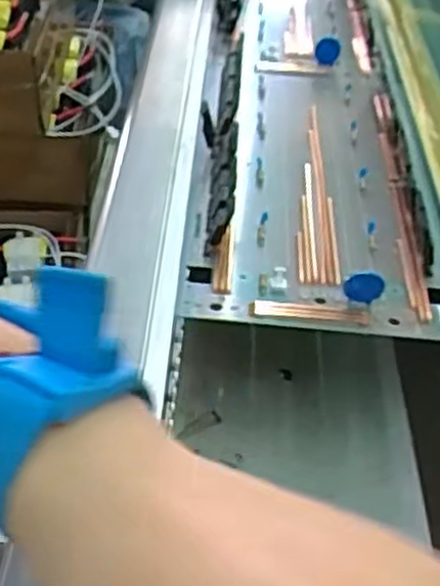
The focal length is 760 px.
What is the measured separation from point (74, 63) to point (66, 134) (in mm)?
142

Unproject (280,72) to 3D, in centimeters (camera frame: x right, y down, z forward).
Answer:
(4.7, -17.1, 61.4)

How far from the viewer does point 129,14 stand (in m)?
1.090

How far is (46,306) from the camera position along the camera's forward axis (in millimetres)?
179

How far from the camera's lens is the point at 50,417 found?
16.7 centimetres

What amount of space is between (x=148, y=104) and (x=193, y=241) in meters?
0.130

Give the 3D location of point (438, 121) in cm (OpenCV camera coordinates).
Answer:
(14.8, -11.5, 53.4)

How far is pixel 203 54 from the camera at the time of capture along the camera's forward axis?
0.623 meters

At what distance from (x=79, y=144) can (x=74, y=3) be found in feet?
1.394

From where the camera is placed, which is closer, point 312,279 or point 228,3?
point 312,279

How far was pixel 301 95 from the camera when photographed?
1.902ft

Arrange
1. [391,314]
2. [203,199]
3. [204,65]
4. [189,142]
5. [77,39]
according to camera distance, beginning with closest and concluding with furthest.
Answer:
[391,314] < [203,199] < [189,142] < [204,65] < [77,39]

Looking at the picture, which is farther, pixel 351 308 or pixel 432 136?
pixel 432 136

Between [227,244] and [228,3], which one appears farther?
[228,3]

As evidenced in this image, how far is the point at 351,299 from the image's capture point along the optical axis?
0.389 metres

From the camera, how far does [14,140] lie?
0.664m

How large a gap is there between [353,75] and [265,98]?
0.265 feet

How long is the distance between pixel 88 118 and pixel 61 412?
0.547 meters

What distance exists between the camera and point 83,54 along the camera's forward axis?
2.565 feet

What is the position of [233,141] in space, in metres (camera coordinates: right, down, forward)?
(0.008, -0.088, 0.455)

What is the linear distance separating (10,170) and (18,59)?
0.360 feet

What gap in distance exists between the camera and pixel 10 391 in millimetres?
170

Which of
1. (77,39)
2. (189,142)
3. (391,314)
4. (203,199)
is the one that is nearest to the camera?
(391,314)
